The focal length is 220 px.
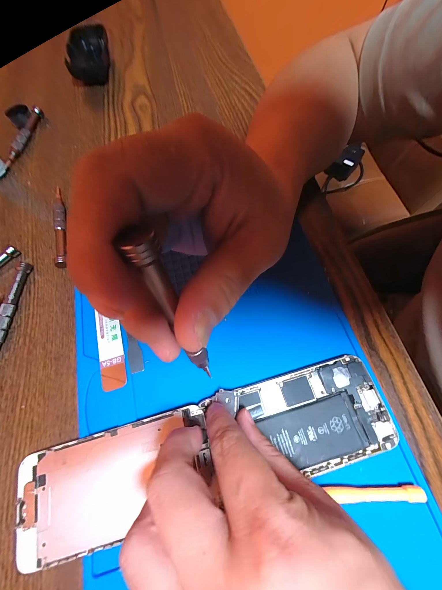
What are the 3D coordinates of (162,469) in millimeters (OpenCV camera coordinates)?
(-27, 82, 105)

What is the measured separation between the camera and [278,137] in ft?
0.727

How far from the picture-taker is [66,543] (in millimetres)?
142

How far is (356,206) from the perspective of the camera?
64.4 cm

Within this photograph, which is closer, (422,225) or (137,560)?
(137,560)

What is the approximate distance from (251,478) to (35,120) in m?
0.448

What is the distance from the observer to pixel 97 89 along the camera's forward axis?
0.329m

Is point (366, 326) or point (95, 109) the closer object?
point (366, 326)

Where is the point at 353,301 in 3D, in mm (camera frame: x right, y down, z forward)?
(122, 6, 206)

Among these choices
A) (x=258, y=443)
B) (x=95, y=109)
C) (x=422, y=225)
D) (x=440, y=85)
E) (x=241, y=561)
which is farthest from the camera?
(x=422, y=225)

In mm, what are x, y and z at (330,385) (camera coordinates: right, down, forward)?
(85, 70, 173)

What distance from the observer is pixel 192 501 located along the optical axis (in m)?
0.095

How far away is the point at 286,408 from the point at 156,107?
403mm

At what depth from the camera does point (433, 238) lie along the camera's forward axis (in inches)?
17.29

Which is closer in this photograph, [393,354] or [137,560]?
[137,560]

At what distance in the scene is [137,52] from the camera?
1.209 feet

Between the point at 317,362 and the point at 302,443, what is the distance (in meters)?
0.059

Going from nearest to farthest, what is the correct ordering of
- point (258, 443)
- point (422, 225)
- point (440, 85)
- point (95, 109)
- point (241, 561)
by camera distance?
point (241, 561) → point (258, 443) → point (440, 85) → point (95, 109) → point (422, 225)

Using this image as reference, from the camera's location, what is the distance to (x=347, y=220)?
636mm

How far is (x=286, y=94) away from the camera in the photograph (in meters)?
0.198

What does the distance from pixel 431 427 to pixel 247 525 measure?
0.555 ft

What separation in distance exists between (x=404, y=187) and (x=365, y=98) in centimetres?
55.2

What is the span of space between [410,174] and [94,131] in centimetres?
74.7
